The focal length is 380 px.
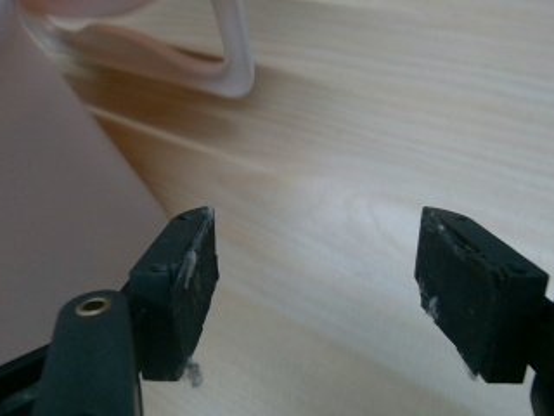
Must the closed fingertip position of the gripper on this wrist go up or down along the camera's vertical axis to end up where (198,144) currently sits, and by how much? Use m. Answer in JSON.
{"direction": "up", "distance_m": 0.046}

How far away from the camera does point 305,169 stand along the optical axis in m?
0.213

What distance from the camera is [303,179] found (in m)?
0.209

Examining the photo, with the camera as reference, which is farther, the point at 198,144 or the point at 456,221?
the point at 198,144

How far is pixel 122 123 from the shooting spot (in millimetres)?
259

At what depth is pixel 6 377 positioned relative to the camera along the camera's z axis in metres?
0.061

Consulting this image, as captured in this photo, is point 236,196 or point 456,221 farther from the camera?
point 236,196

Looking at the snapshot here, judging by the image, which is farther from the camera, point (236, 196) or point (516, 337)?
point (236, 196)

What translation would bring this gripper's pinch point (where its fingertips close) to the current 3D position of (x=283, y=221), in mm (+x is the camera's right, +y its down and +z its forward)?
(-7, 0, 85)

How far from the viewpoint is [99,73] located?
0.295m

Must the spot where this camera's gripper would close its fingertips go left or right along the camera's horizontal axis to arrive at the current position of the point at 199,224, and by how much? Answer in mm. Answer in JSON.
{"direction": "left", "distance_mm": 29}

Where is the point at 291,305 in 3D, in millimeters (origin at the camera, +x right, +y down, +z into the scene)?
(7, 45, 173)

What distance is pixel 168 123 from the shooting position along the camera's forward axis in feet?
0.826

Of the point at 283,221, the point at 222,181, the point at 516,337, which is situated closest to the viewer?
the point at 516,337

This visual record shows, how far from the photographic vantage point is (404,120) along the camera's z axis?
21.9cm

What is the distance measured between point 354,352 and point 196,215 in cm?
10.2

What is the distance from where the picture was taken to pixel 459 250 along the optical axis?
0.078m

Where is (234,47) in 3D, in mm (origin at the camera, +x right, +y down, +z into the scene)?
(-23, -86, 202)

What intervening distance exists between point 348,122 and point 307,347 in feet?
0.433

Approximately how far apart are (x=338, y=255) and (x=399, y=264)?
0.028 m

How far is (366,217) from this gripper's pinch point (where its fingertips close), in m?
0.086

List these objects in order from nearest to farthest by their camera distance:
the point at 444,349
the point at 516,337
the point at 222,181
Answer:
the point at 516,337
the point at 444,349
the point at 222,181

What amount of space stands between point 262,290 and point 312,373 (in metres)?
0.044

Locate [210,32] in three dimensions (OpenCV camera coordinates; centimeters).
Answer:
(-5.3, -14.0, 30.0)

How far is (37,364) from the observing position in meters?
0.064

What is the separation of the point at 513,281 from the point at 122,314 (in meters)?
0.068

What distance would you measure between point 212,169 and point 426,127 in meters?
0.127
